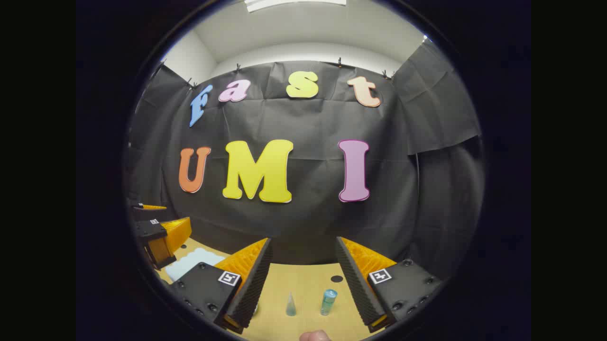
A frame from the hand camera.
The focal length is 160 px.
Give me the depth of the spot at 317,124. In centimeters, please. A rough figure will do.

Its depth is about 78 cm.

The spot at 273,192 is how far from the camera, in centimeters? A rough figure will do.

Maybe 77 cm.

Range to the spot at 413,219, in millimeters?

Around 771 mm.

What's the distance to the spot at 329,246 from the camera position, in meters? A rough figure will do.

0.77 m from the camera.

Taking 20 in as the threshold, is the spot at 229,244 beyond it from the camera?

yes

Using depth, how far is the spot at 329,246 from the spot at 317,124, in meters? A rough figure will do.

Around 0.75 m.

